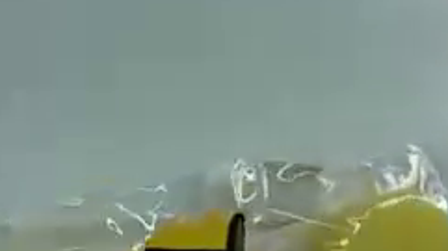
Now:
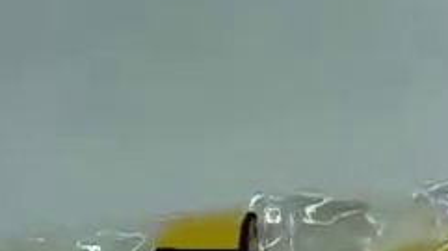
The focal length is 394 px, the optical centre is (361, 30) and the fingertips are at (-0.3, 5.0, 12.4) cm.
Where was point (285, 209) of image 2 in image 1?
[258, 169]
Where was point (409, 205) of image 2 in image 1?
[354, 170]
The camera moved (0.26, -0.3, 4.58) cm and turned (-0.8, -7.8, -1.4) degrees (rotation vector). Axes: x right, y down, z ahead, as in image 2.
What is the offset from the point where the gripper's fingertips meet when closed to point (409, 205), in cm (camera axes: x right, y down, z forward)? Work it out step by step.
Match in image 1: (354, 170)
Lens distortion: too large to triangulate
Estimated depth ≈ 18.4 cm
Right of the camera ≈ 2.4 cm
Down from the camera ≈ 8.8 cm
From the fingertips = (right, down, depth) - fingertips = (2.4, 8.8, 18.4) - (-0.3, 5.0, 12.4) = (2.7, 3.8, 6.0) cm
Between the fingers? no
